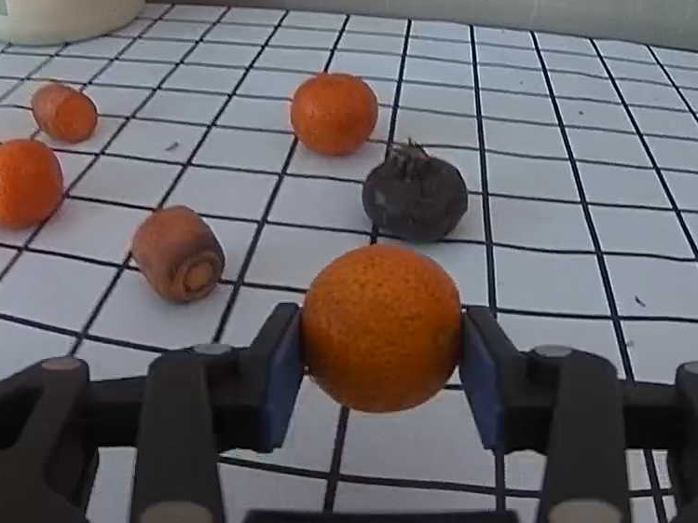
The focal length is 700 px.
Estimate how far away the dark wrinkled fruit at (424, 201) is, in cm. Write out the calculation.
True size ≈ 4.2 cm
Endpoints: (371, 172), (459, 220)
Apparent size = √((459 − 371)² + (220 − 172)²) = 100 px
Depth = focal length × true size / apparent size = 700 × 4.2 / 100 = 29.4 cm
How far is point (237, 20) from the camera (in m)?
0.52
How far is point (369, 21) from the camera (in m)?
0.54
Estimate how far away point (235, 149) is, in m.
0.35
